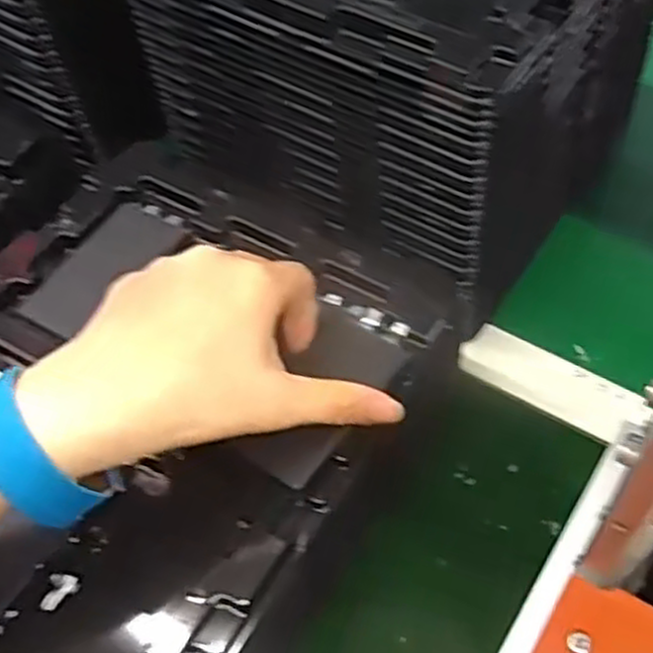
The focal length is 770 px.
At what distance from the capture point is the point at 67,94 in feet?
1.78

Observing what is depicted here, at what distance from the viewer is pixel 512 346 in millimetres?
473

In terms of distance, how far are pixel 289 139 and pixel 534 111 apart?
0.444 feet

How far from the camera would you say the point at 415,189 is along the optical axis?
40.6 cm

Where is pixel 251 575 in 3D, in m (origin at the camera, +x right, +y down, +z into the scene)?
(-0.031, 0.108, 0.333)

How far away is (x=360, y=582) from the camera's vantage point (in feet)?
1.33

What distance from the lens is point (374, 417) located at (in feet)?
1.11

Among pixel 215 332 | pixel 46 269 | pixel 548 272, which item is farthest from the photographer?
pixel 548 272

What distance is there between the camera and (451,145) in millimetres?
377

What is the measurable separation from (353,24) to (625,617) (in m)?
0.28

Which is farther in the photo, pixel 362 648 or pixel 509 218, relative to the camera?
pixel 509 218

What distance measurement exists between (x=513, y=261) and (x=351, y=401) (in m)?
0.21

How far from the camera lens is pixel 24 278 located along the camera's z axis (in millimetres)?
423

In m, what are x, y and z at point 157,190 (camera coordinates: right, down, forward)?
(-0.089, -0.073, 0.456)

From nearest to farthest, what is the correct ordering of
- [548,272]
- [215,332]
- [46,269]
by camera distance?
[215,332]
[46,269]
[548,272]

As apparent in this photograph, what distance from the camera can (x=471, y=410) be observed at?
435 mm

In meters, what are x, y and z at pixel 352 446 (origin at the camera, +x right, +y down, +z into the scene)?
(0.013, 0.055, 0.345)

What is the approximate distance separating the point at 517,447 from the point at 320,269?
5.98 inches

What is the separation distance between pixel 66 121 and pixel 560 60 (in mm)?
327

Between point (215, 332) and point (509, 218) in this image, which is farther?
point (509, 218)

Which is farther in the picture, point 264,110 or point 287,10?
point 264,110

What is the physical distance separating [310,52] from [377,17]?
41 millimetres

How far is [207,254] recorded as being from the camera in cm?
32.6
